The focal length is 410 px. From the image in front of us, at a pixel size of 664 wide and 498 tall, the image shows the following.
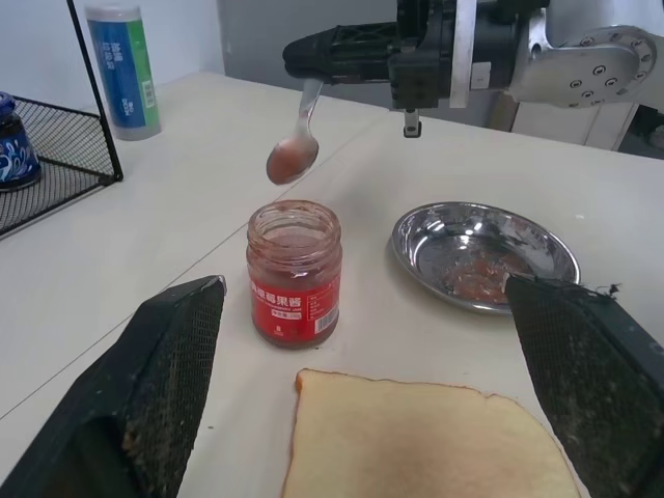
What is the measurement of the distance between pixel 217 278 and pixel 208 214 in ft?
0.980

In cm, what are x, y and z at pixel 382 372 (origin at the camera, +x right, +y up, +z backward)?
(3.1, -7.2, -24.9)

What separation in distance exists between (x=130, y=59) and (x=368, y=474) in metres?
0.485

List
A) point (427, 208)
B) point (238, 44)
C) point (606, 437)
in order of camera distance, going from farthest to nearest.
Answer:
point (238, 44) > point (427, 208) > point (606, 437)

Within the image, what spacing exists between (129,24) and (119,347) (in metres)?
0.497

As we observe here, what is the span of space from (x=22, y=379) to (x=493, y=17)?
32.7 cm

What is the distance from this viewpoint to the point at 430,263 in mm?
332

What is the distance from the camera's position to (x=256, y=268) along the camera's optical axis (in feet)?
0.762

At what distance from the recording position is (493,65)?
0.217 m

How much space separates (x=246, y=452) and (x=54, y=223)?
28.0cm

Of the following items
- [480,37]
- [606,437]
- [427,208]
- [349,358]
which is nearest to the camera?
[606,437]

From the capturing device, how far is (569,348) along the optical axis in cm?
7.5

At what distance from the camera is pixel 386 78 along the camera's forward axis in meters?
0.240

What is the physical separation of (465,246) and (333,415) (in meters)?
0.194

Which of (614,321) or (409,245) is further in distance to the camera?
(409,245)

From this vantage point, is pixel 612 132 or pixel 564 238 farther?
pixel 612 132

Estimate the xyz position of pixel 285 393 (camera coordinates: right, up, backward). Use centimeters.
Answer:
(-2.6, -8.0, -23.5)

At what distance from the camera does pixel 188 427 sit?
7.4 centimetres

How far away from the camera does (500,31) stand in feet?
0.686

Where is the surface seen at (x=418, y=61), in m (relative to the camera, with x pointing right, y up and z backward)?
(0.046, 0.101, -0.216)

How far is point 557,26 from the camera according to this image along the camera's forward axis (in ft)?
0.660

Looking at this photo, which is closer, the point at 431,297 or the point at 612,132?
the point at 431,297

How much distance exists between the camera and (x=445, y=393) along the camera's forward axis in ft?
0.767
